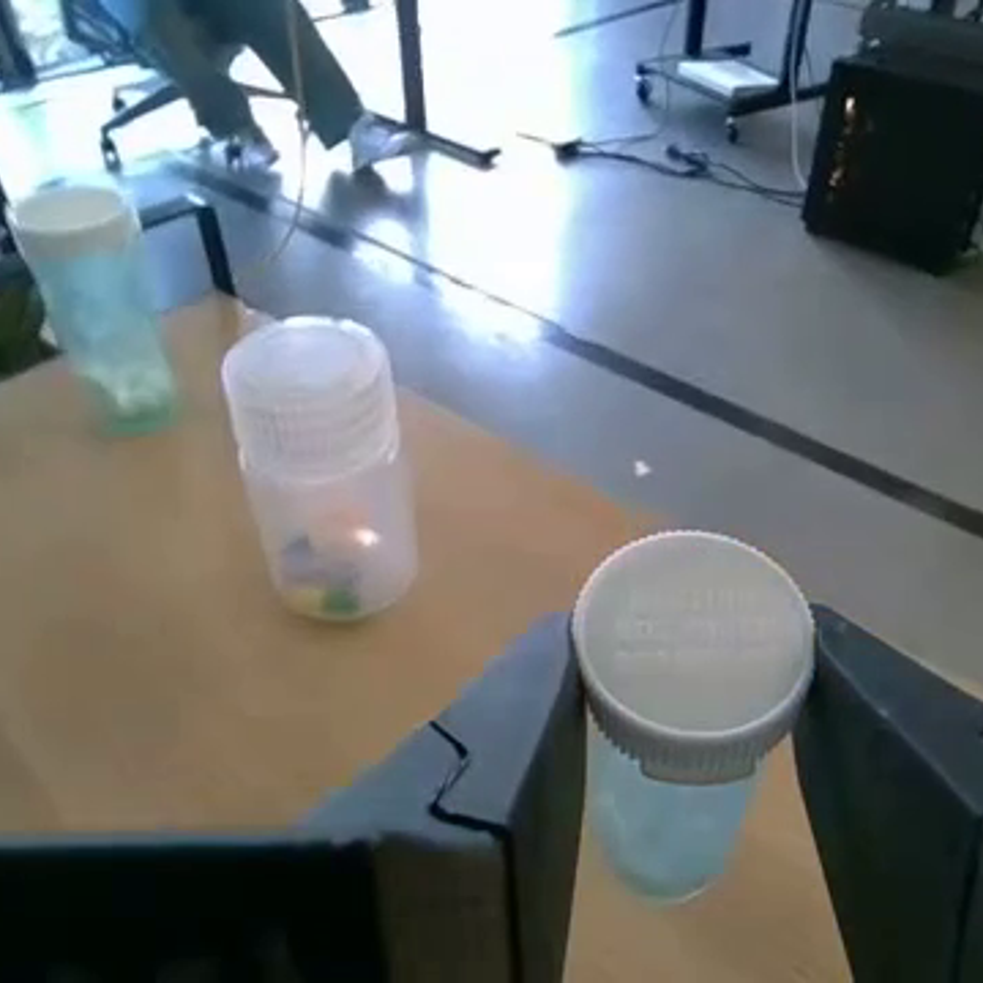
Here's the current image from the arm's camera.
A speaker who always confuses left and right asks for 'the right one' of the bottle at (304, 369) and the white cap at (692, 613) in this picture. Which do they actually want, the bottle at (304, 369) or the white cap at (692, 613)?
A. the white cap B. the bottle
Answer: B.
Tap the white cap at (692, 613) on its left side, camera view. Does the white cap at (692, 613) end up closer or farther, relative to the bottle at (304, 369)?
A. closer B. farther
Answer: B.
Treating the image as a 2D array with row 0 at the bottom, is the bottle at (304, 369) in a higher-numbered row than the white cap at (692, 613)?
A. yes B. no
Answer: A.
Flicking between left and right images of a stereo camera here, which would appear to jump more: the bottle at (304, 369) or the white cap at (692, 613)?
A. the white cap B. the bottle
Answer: A.
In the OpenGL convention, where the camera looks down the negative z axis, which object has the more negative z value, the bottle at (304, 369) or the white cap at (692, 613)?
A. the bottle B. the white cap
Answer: A.
